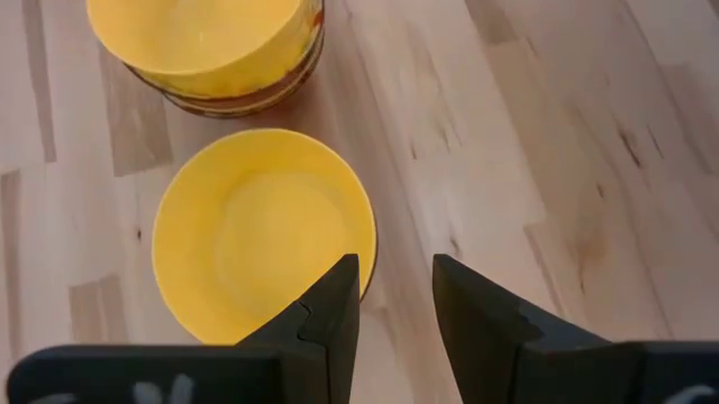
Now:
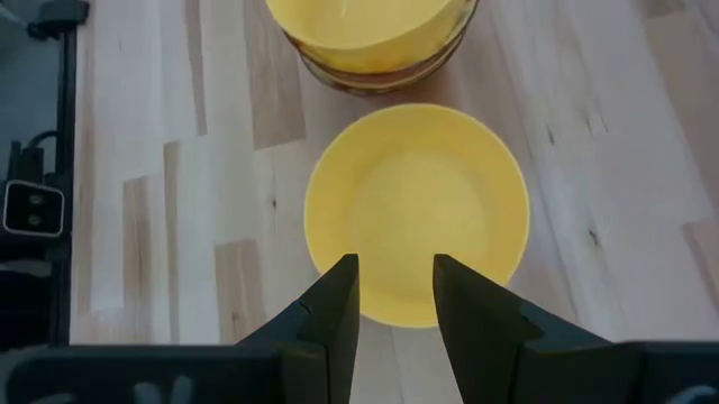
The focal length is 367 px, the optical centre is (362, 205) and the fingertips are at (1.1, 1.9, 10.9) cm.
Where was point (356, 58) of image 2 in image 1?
[197, 84]
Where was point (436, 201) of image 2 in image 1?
[301, 221]
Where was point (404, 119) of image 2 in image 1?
[254, 143]
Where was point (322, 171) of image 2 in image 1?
[174, 196]
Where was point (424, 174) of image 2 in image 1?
[287, 195]
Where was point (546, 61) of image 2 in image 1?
[406, 79]
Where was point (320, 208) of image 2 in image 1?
[173, 237]
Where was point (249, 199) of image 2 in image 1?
[110, 230]
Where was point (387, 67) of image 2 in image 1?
[235, 92]
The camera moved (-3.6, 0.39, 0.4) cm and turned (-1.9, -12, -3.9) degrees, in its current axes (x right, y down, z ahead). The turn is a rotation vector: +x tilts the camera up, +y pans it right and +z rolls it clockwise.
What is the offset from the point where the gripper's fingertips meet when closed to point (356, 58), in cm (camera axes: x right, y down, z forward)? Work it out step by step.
Same point in image 1: (197, 84)
Lens distortion: small
Corrected for the turn = (197, 84) rotated by (1.9, 12, 3.9) degrees = (290, 71)
Parallax in x = 290 - 356 = -66 px
Pixels from centre = 290 - 362 = -72 px
Depth = (focal length * move right - pixels from centre * move ahead) / parallax = (367 * (-3.6) - (-72) * 0.4) / (-66) = (-1321.2 - (-28.8)) / (-66) = -1292.4 / (-66) = 19.6 cm
Right of the camera = (x - centre x) * depth / focal length = (356 - 362) * 19.6 / 367 = -0.3 cm
Down from the camera = (y - centre y) * depth / focal length = (58 - 205) * 19.6 / 367 = -7.9 cm
From the fingertips = (right, down, depth) - fingertips = (-0.3, -7.9, 19.6) - (1.1, 1.9, 10.9) = (-1.4, -9.8, 8.7) cm
Between the fingers? no
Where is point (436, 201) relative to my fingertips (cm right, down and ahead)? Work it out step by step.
Same point in image 1: (301, 221)
Lens distortion: small
Corrected for the turn = (301, 221) rotated by (1.9, 12, 3.9) degrees = (378, 207)
Parallax in x = 378 - 436 = -58 px
Pixels from centre = 378 - 362 = 16 px
Depth = (focal length * move right - pixels from centre * move ahead) / parallax = (367 * (-3.6) - 16 * 0.4) / (-58) = (-1321.2 - 6.4) / (-58) = -1327.6 / (-58) = 22.9 cm
Right of the camera = (x - centre x) * depth / focal length = (436 - 362) * 22.9 / 367 = 4.6 cm
Down from the camera = (y - centre y) * depth / focal length = (201 - 205) * 22.9 / 367 = -0.2 cm
From the fingertips = (right, down, depth) - fingertips = (4.6, -0.2, 22.9) - (1.1, 1.9, 10.9) = (3.5, -2.1, 12.0) cm
Between the fingers? no
